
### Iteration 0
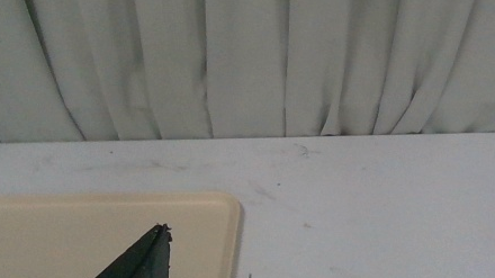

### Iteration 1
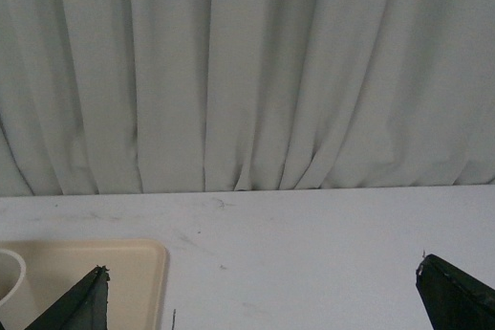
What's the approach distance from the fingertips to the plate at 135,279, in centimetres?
25.7

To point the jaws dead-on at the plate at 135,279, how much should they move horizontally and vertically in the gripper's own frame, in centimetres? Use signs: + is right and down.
[-10.5, 25.5]

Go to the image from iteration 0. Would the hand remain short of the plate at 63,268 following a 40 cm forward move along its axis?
no

